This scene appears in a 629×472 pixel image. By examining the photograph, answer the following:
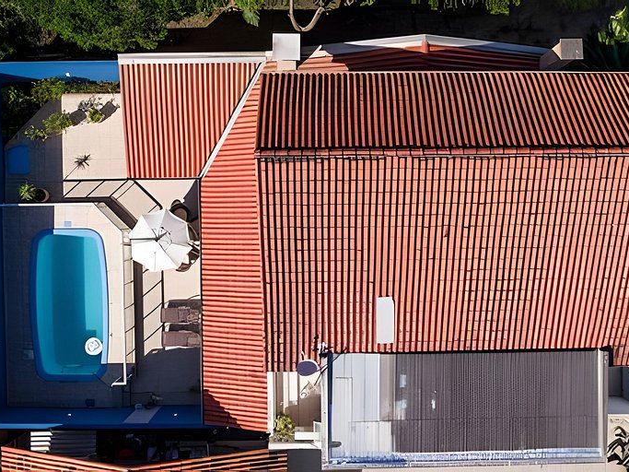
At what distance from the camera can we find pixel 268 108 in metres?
13.4

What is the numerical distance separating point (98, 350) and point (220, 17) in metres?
12.3

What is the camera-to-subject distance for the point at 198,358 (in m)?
18.4

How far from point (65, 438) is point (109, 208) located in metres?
7.70

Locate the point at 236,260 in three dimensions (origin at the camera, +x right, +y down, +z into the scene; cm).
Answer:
(-233, 73, 1596)

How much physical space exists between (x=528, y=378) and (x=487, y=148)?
21.0 ft

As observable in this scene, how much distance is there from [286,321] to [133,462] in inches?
342

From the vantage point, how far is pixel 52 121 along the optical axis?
17978 millimetres

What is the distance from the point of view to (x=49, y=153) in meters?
18.4

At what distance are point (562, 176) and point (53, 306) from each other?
16462 millimetres

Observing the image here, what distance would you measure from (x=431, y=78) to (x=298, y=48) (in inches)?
146

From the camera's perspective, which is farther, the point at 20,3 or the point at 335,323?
the point at 20,3

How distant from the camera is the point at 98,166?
1846cm

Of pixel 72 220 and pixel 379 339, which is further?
pixel 72 220

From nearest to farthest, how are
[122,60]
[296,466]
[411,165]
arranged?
[411,165] → [122,60] → [296,466]

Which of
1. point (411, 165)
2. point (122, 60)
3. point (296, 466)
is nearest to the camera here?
point (411, 165)

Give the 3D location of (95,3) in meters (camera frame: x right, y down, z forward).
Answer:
(-6.64, -7.04, 16.19)

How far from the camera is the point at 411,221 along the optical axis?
13069 millimetres

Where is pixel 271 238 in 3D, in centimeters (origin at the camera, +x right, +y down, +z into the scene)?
(-105, 6, 1301)

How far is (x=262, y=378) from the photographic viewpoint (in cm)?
1598

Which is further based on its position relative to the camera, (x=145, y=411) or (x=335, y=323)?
(x=145, y=411)

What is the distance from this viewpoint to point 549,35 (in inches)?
754

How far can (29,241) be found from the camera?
18425mm
